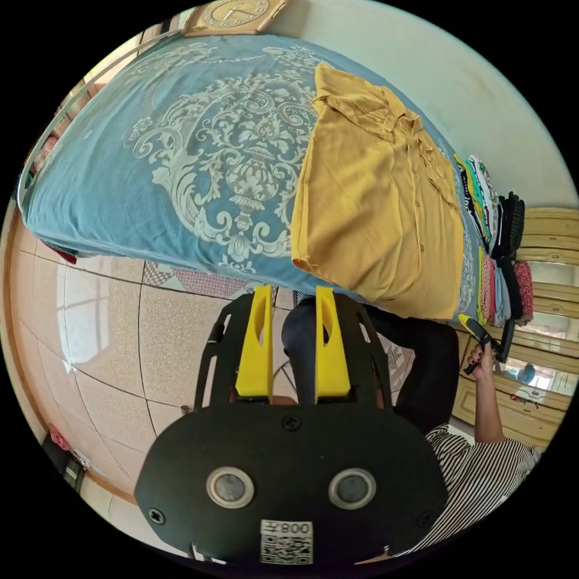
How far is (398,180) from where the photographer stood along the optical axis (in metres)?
0.313

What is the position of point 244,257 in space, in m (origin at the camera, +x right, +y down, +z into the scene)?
(-0.070, -0.057, 0.239)

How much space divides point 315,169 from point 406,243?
24.1cm

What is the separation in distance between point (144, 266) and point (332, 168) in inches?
34.68

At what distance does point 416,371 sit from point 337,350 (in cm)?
65.9

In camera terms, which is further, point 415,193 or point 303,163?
point 415,193

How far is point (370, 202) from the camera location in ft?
0.887

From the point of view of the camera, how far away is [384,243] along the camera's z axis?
0.282 metres

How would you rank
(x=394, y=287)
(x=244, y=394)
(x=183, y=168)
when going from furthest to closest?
1. (x=394, y=287)
2. (x=183, y=168)
3. (x=244, y=394)

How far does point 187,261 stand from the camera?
0.796 feet

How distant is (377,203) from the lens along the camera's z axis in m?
0.279

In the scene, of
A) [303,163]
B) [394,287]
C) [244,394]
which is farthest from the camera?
[394,287]

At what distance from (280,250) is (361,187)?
198 mm

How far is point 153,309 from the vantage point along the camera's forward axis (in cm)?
66.4

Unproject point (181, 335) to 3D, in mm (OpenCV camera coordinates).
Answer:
(-552, 198, 726)

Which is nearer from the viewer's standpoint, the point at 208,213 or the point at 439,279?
the point at 208,213

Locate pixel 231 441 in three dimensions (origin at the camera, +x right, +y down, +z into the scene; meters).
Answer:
(-0.020, 0.047, 0.040)

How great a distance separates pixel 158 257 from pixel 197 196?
13.0 cm

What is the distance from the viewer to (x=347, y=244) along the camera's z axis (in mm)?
258

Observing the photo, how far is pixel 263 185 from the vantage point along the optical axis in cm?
21.7

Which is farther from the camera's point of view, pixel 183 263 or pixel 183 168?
pixel 183 263

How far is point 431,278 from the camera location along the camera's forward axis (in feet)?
1.206

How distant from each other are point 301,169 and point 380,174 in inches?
7.58
